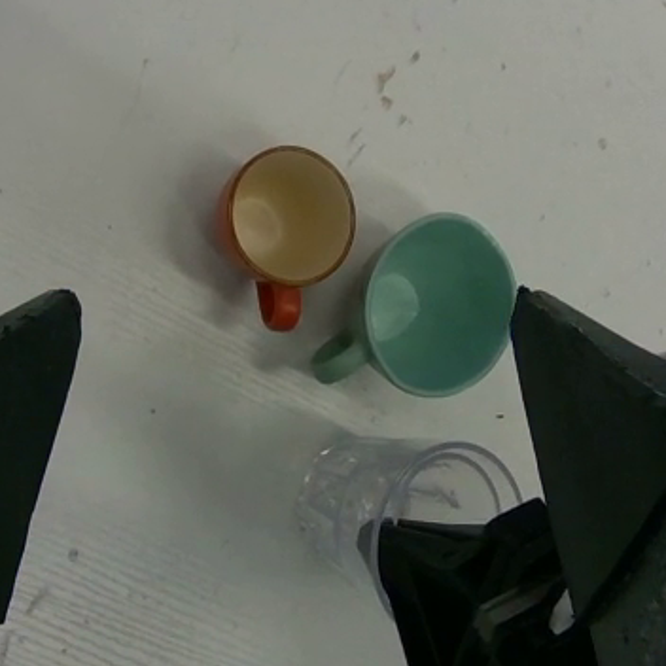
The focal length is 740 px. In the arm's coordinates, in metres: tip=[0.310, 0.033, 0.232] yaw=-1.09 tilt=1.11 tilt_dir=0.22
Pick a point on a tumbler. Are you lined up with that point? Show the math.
Tumbler: pixel (366, 496)
Going straight down, the gripper lands at: (82, 365)
Error right in the picture ≈ 0.118 m
Error up in the picture ≈ -0.058 m
Picture right, in the arm's axes = (cos(yaw), sin(yaw)) = (cos(-1.09), sin(-1.09)) = (0.462, -0.887)
Picture up, in the arm's axes = (-sin(yaw), cos(yaw)) = (0.887, 0.462)
Move = error right × picture right + error up × picture up = 0.118 × (0.462, -0.887) + (-0.058) × (0.887, 0.462) = (0.003, -0.131) m
Goal = tip + move = (0.310, 0.033) + (0.003, -0.131) = (0.313, -0.098) m
Length of the move = √(0.003² + (-0.131)²) = 0.131 m
Lined up (within 0.02 m)? 0.131 ≥ 0.02, so no
